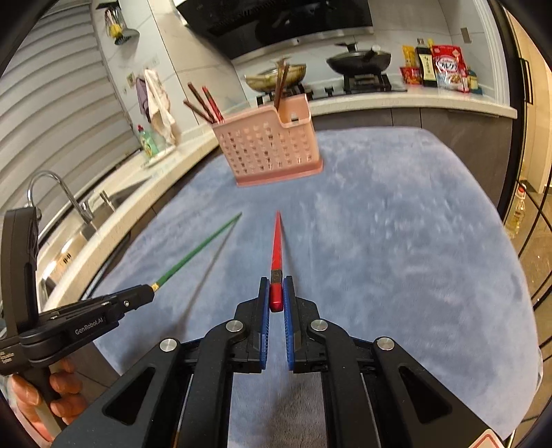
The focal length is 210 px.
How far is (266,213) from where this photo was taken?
341 mm

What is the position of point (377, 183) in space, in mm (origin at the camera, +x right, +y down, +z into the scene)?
(162, -77, 312)

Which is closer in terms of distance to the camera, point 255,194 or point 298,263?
point 298,263

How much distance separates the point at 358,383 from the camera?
0.05m

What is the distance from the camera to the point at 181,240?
362mm

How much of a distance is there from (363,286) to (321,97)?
0.84 meters

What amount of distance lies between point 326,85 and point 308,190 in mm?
1080

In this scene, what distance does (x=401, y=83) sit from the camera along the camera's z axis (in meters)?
0.79

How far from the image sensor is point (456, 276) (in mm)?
161

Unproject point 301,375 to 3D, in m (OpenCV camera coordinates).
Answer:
(0.020, 0.123, 0.153)

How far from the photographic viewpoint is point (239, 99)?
1168mm

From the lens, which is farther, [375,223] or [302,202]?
[302,202]

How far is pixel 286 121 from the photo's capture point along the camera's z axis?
38.1 centimetres

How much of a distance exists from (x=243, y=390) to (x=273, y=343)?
56 mm

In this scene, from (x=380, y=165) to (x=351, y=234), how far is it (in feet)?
0.62

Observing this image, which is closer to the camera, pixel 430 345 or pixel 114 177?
pixel 430 345

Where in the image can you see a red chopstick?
(277,241)

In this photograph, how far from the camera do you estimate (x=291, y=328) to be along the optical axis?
7.7 centimetres
